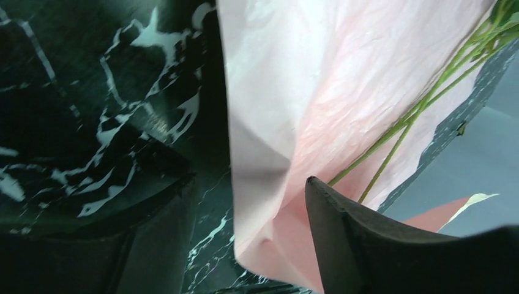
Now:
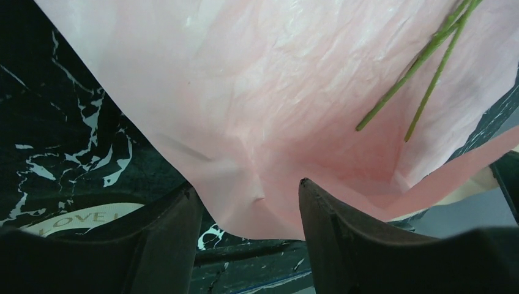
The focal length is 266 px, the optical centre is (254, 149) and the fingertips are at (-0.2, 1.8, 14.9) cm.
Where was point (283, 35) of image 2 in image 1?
[325, 95]
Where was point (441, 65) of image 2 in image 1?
[393, 148]
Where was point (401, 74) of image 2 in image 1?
[367, 148]
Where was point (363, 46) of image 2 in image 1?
[361, 119]
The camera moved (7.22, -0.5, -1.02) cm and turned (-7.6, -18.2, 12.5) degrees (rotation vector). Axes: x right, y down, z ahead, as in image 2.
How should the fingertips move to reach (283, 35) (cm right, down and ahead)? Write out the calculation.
Same point in image 1: (325, 95)
Lens distortion: small
Without the rotation = (325, 95) rotated by (7.6, 18.2, -12.5) degrees = (411, 18)
Shift in x = 411 - 283 = 128 px
Pixels from centre = 411 - 254 = 157 px
Depth = (focal length * move right - pixels from centre * move ahead) / shift = (266 * 7.22 - 157 * (-1.02)) / 128 = (1920.52 - (-160.14)) / 128 = 2080.66 / 128 = 16.3 cm
Right of the camera = (x - centre x) * depth / focal length = (283 - 254) * 16.3 / 266 = 1.8 cm
Down from the camera = (y - centre y) * depth / focal length = (35 - 149) * 16.3 / 266 = -7.0 cm
From the fingertips = (right, down, depth) - fingertips = (1.8, -7.0, 16.3) - (-0.2, 1.8, 14.9) = (2.0, -8.8, 1.4) cm
Between the fingers? no
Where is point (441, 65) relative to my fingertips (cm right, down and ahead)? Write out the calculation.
Same point in image 1: (393, 148)
Lens distortion: small
Without the rotation = (393, 148) rotated by (7.6, 18.2, -12.5) degrees = (522, 57)
Shift in x = 522 - 441 = 81 px
Pixels from centre = 522 - 254 = 268 px
Depth = (focal length * move right - pixels from centre * move ahead) / shift = (266 * 7.22 - 268 * (-1.02)) / 81 = (1920.52 - (-273.36)) / 81 = 2193.88 / 81 = 27.1 cm
Right of the camera: about 19.4 cm
Down from the camera: about -8.7 cm
From the fingertips = (right, down, depth) - fingertips = (19.4, -8.7, 27.1) - (-0.2, 1.8, 14.9) = (19.6, -10.5, 12.2) cm
Between the fingers? no
